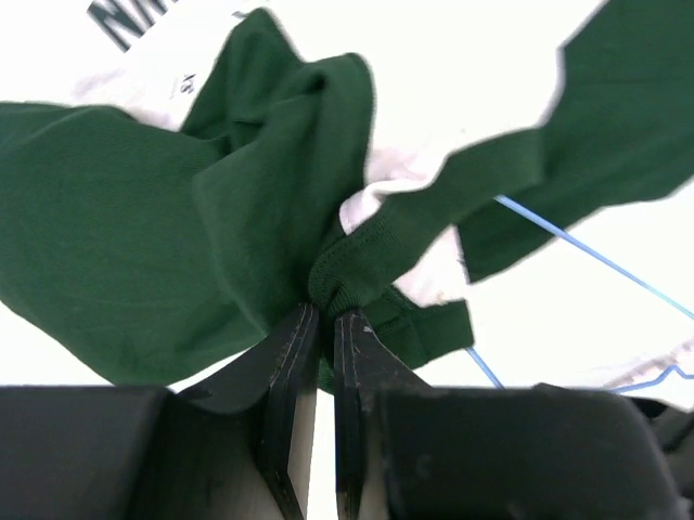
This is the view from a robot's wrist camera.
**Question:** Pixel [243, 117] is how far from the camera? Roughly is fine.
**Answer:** The depth of pixel [243, 117] is 19 centimeters.

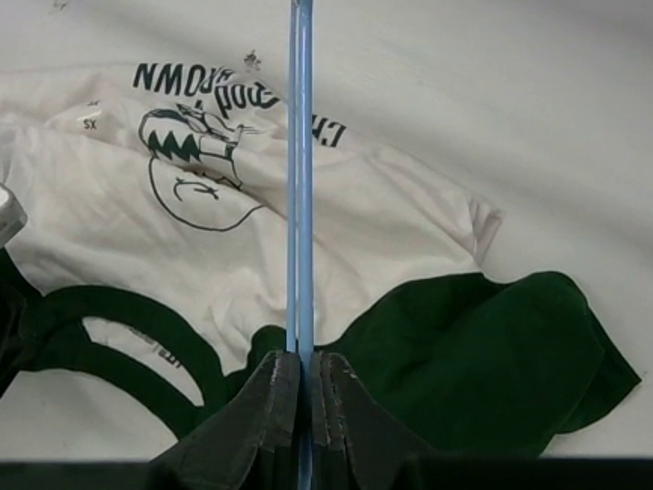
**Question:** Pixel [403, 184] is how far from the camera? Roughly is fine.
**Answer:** The depth of pixel [403, 184] is 41 centimeters.

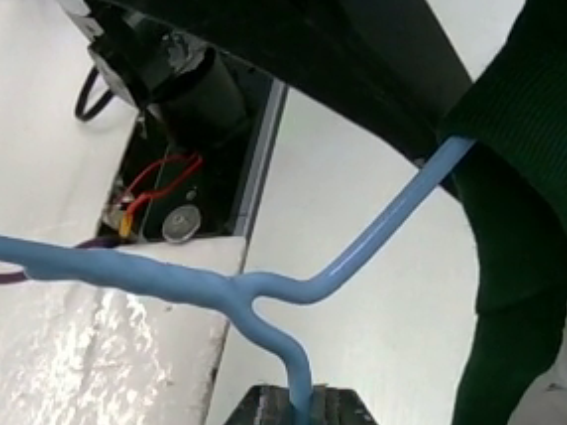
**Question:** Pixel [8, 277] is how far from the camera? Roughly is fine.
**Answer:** The depth of pixel [8, 277] is 59 centimeters.

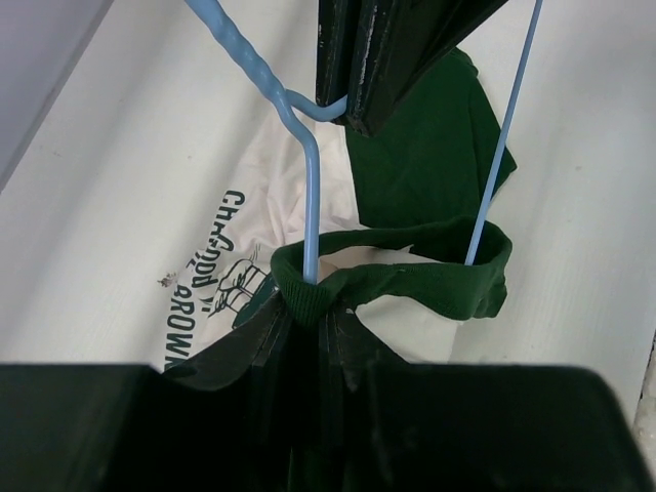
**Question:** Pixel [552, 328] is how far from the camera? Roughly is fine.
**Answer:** The depth of pixel [552, 328] is 35 centimeters.

